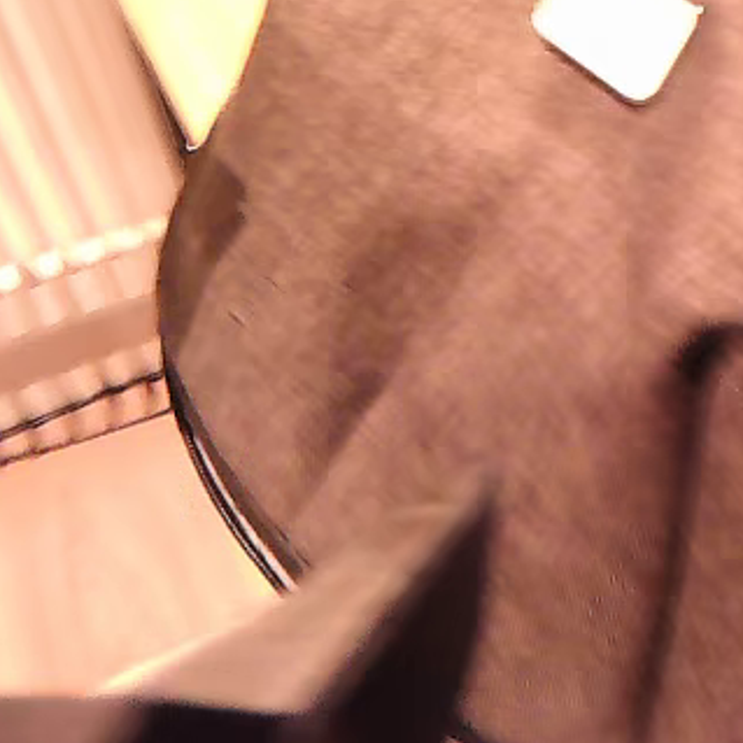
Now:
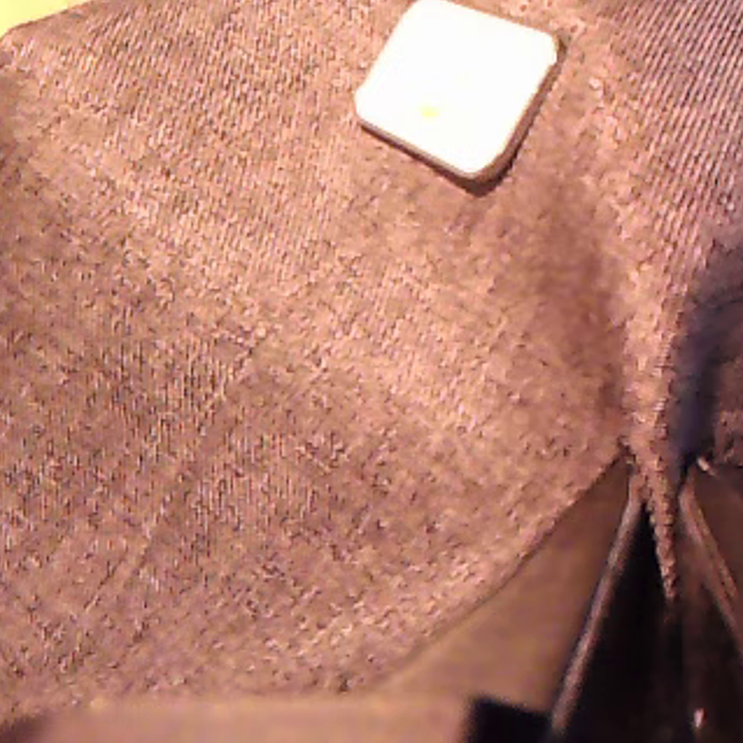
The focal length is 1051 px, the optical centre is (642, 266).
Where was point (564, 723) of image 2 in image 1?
on the gripper
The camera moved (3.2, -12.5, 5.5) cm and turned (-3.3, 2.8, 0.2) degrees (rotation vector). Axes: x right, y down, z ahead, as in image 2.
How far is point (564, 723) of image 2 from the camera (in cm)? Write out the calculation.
Same point in image 1: it moves with the camera, so can't triangulate
Depth by eye ≈ 7.9 cm
